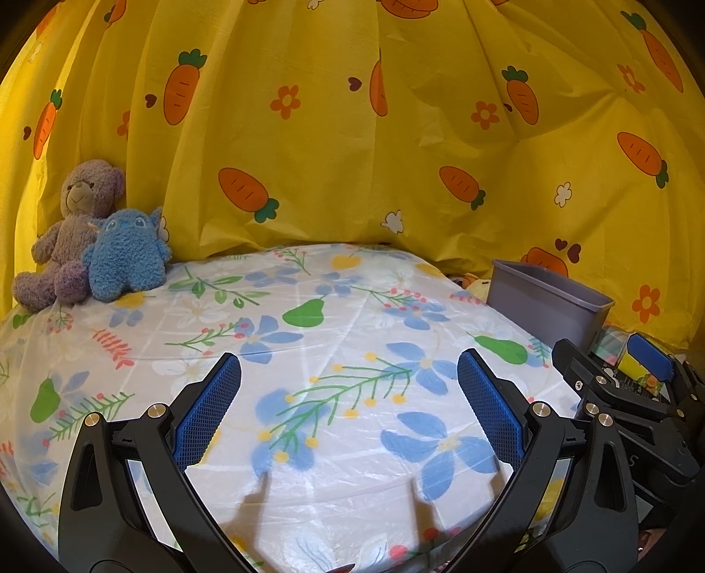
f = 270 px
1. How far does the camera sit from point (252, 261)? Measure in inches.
21.1 inches
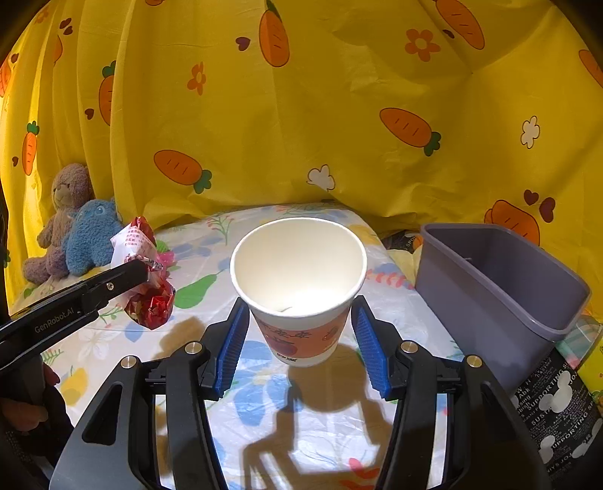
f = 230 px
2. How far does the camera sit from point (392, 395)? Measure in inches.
2.4 inches
